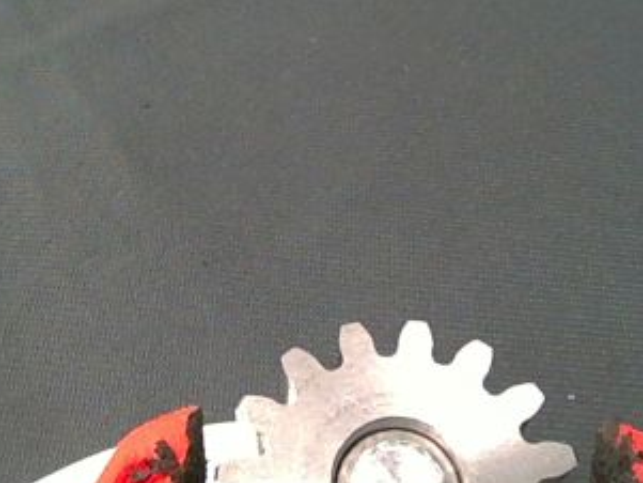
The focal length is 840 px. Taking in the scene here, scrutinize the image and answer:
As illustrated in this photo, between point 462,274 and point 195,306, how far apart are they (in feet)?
0.158

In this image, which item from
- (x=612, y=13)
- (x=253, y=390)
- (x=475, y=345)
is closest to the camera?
(x=475, y=345)

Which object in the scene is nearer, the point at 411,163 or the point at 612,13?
the point at 411,163

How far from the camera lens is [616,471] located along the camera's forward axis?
3.58 inches

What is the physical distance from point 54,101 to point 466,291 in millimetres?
91

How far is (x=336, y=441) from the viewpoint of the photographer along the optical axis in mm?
95

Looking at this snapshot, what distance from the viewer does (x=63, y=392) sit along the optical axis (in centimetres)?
14.0

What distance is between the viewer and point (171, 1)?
185mm

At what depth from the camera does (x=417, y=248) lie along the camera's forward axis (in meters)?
0.154

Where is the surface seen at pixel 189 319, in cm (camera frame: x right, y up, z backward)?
(-2.3, -1.4, -14.6)

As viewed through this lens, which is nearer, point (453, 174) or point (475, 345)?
point (475, 345)

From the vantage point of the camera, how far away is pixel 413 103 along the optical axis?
17.1 cm

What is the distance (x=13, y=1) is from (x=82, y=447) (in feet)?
0.341

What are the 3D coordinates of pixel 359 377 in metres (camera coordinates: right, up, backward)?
(0.005, -0.016, -0.100)

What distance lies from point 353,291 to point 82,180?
5.7 centimetres

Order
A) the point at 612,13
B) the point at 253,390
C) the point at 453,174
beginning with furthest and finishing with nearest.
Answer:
the point at 612,13 > the point at 453,174 > the point at 253,390

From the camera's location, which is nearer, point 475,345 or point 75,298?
point 475,345

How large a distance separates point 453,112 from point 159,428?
101 mm

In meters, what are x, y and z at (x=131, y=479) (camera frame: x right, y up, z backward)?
(-0.019, -0.024, -0.084)

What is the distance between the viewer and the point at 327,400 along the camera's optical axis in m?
0.098

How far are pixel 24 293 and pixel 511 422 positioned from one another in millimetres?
92

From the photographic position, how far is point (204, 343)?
14.4cm

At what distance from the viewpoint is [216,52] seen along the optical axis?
17.7 centimetres
